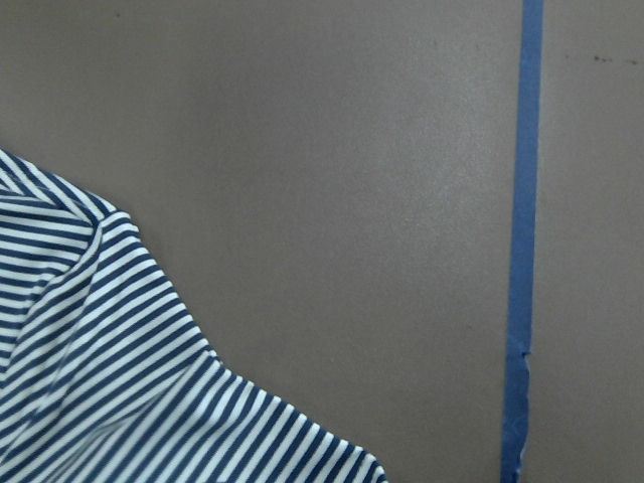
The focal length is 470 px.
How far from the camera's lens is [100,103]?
0.234m

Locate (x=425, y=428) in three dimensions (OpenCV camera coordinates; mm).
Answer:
(41, 75, 185)

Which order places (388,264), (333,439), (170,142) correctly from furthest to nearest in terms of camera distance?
(170,142)
(388,264)
(333,439)

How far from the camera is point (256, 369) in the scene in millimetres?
195

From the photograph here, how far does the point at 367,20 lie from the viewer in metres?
0.242

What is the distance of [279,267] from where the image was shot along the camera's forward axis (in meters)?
0.207

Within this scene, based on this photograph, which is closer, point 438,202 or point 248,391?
point 248,391

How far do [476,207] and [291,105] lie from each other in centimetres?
10.2

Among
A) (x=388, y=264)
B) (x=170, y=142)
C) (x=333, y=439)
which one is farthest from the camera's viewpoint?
(x=170, y=142)

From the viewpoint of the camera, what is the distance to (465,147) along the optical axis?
22.0cm

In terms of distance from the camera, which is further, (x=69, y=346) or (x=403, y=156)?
(x=403, y=156)

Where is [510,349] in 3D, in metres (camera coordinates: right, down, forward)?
(0.078, 0.045, 0.193)

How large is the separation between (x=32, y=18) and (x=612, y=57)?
303 mm

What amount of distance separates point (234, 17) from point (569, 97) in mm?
174

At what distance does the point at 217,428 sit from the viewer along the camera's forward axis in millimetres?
185

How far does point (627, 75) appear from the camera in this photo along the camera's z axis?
0.227 metres

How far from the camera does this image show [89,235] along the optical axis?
0.677 ft

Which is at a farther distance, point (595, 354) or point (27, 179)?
point (27, 179)

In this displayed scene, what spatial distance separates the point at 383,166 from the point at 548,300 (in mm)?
93

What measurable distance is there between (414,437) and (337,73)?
0.563ft

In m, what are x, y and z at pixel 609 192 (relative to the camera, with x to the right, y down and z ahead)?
(0.130, -0.021, 0.211)

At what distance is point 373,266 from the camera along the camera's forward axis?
0.205 meters

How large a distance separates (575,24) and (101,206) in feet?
0.815
